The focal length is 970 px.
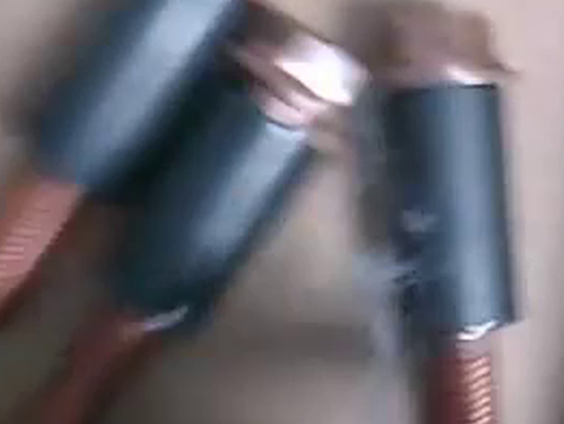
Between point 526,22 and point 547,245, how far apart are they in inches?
1.34

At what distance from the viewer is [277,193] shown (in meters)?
0.138

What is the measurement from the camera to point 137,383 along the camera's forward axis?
15.4 cm

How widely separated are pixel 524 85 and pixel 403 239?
1.20 inches

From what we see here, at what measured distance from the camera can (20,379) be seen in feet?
0.515

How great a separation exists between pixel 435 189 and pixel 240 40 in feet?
0.112

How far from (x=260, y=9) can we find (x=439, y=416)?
0.065m

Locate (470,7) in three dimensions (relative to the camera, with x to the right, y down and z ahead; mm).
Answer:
(28, -31, 148)

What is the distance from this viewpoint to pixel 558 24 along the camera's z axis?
0.147 m

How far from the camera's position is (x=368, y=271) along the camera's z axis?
153mm

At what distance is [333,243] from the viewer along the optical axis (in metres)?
0.153

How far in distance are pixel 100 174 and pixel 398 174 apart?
1.64 inches

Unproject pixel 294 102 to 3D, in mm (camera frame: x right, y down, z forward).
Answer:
(2, -15, 134)

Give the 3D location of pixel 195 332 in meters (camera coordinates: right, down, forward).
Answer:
(-0.013, 0.019, 0.152)

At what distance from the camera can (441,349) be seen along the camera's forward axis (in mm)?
140

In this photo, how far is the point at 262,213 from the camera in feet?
0.454

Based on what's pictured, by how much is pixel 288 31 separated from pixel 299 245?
34 mm

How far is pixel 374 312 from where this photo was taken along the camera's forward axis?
0.502 ft
